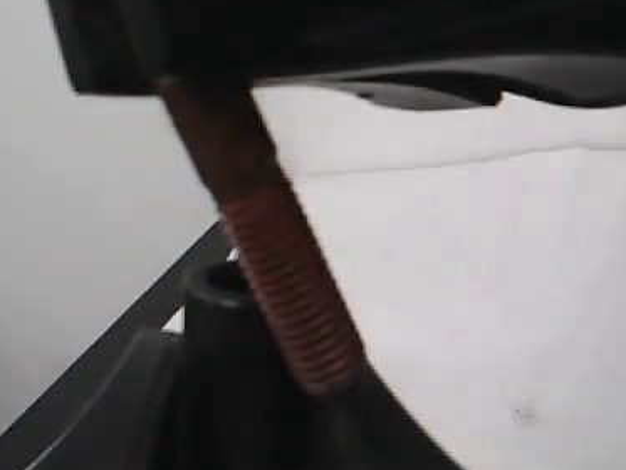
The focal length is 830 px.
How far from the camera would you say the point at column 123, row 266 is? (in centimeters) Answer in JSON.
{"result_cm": 103.9}

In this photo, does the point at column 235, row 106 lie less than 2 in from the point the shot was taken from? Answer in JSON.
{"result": false}

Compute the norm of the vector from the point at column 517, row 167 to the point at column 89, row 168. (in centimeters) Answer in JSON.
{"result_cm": 49.7}

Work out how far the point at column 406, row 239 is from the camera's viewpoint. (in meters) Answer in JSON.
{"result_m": 0.688}

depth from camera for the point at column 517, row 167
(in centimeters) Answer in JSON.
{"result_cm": 74.8}

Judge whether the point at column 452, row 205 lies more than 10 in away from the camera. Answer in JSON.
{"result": true}

